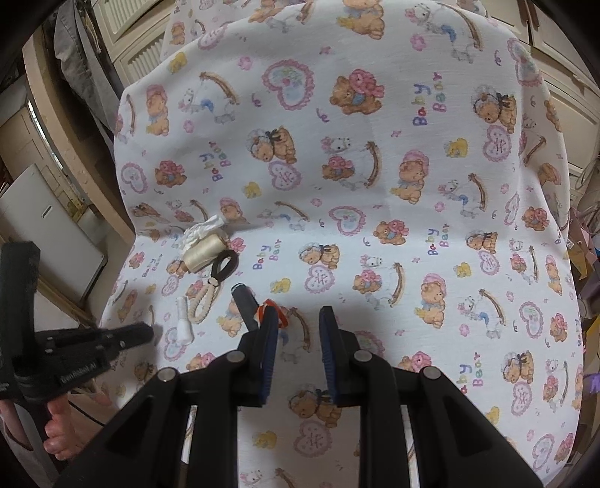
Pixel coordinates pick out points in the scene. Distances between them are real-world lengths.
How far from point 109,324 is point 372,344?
0.310m

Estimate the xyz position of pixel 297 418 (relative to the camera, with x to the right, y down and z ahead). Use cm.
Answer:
(-0.1, 11.4, 13.0)

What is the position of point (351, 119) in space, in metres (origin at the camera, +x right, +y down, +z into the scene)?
(0.034, -0.086, 0.127)

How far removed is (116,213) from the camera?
0.436 m

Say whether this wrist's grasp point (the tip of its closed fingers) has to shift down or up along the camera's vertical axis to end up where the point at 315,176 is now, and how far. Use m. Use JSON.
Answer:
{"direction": "up", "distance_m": 0.095}

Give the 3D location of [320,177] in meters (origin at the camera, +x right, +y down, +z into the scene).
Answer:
(0.017, -0.058, 0.169)

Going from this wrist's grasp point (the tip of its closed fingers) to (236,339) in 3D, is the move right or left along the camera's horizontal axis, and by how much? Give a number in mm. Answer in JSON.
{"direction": "left", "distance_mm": 53}

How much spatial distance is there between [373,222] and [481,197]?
10.4 centimetres

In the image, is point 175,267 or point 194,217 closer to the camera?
point 194,217

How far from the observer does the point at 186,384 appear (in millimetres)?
64

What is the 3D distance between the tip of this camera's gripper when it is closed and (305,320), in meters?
0.051

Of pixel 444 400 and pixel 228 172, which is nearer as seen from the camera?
pixel 444 400

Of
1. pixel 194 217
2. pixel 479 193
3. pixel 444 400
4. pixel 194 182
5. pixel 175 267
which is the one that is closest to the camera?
pixel 444 400

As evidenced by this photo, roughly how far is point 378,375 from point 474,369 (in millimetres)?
125

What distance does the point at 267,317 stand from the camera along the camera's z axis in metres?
0.108

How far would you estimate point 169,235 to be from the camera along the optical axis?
0.293 meters

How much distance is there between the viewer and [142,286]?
24.3 cm

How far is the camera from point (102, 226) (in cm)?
145.0

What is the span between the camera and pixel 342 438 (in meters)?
0.114

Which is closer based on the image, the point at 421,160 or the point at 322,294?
the point at 421,160

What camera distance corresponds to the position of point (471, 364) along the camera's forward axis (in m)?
0.119

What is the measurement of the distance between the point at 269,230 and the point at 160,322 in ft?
0.512

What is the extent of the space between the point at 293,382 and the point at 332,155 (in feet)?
0.538

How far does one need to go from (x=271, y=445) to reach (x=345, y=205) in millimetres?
202

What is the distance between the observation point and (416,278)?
17.6 cm

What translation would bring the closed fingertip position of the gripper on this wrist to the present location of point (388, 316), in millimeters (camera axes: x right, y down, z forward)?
(68, 12, 34)

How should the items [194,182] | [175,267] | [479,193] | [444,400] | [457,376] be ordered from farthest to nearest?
[175,267] → [194,182] → [479,193] → [457,376] → [444,400]
